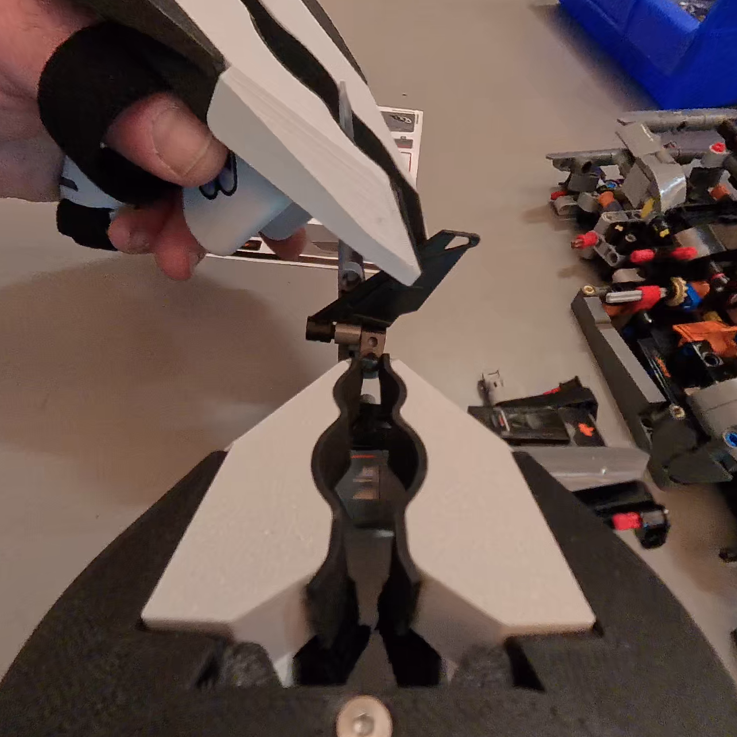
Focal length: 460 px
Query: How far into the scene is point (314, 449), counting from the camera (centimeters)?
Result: Maybe 9.3cm.
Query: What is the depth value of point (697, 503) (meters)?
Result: Around 0.181m.
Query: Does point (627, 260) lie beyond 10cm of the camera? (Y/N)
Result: Y
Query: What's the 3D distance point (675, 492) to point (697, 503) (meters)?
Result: Around 0.009m.
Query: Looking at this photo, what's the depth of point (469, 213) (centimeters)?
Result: 28.0cm or so.
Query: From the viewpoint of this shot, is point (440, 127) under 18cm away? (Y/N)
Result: N
